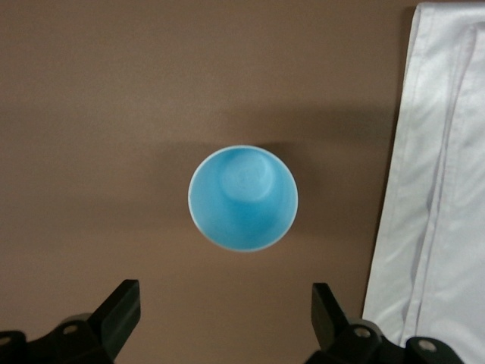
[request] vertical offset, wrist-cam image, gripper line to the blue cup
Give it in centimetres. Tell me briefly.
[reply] Offset is 4.3 cm up.
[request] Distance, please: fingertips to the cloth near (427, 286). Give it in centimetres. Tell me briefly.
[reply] Distance is 24.4 cm.
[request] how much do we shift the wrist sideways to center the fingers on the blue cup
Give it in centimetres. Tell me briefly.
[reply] Best guess: 0.9 cm right.
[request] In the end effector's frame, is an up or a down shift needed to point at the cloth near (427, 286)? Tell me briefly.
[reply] Go down.
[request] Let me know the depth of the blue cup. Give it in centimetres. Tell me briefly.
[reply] Roughly 29.0 cm from the viewpoint.
